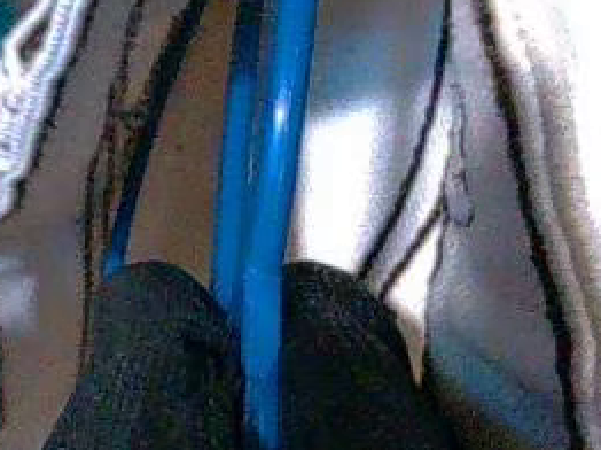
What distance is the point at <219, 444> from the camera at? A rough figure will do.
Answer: 0.07 meters
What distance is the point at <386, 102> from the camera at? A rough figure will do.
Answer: 0.11 meters
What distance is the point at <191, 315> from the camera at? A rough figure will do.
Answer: 0.08 meters
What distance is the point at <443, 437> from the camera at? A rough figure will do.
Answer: 0.07 meters
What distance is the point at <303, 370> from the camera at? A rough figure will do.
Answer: 0.07 meters
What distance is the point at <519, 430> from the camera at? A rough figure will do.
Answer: 0.08 meters
